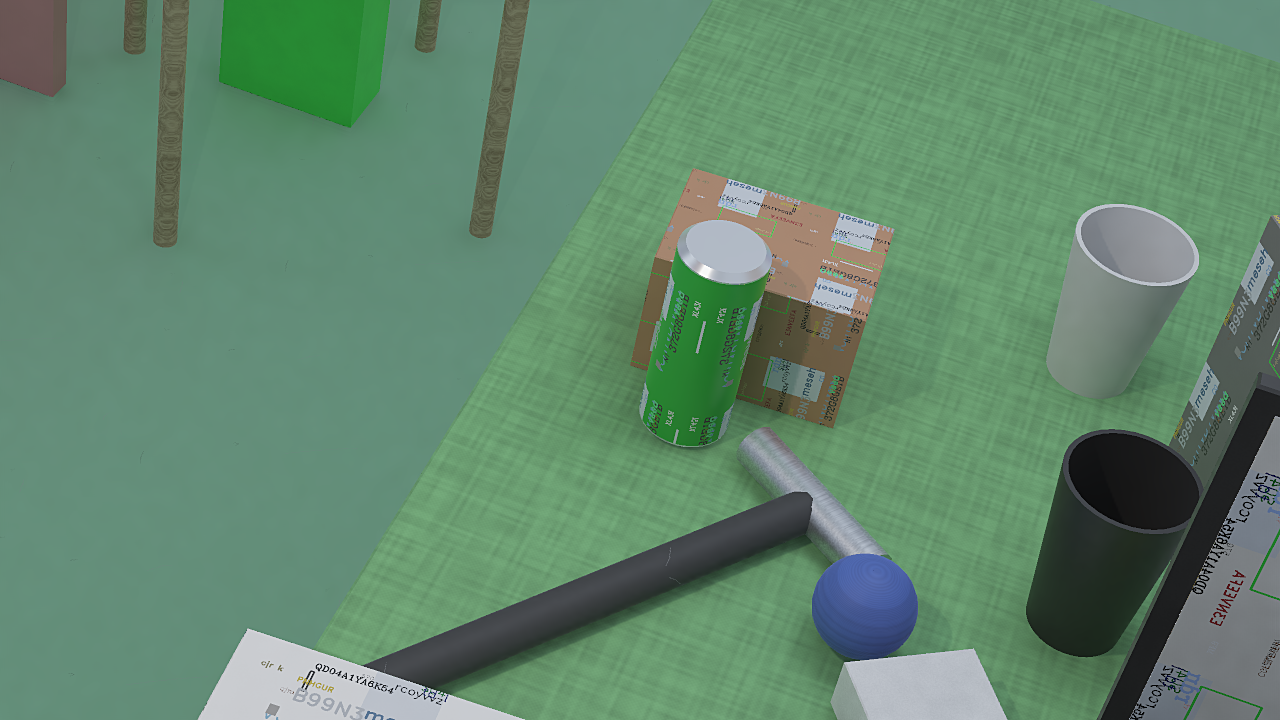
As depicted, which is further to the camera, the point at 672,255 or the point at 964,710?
the point at 672,255

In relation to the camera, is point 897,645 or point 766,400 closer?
point 897,645

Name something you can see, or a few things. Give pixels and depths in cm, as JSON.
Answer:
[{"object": "ball", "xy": [864, 606], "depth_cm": 125.2}]

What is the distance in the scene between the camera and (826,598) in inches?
49.74

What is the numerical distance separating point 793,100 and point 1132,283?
0.342 m

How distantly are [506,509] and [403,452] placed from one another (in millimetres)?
1312

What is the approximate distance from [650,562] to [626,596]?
0.024 metres

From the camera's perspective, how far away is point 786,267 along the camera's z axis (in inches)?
54.60

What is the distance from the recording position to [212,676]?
2356 mm

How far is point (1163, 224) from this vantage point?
145.8 cm

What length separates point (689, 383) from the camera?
1351mm

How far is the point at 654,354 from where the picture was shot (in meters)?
1.363

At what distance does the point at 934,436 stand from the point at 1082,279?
12.9 centimetres

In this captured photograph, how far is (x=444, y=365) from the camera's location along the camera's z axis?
2.741m

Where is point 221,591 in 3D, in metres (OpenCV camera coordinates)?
(-0.426, 0.235, 2.438)

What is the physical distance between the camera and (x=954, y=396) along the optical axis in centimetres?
146.2

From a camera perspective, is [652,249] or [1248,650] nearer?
[1248,650]

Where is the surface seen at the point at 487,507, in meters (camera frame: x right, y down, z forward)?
(-0.084, 0.082, 1.327)
